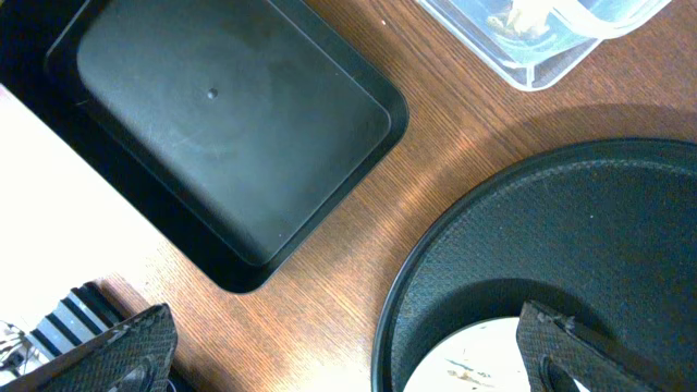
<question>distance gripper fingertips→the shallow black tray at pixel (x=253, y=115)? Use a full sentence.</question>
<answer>The distance separating the shallow black tray at pixel (x=253, y=115) from the fingertips is 222 mm.</answer>
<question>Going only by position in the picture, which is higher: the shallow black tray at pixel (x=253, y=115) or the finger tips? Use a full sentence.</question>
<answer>In the picture, the shallow black tray at pixel (x=253, y=115) appears higher than the finger tips.</answer>
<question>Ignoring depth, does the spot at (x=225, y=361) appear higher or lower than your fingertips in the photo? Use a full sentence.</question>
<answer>In the photo, the spot at (x=225, y=361) appears lower than the fingertips.</answer>
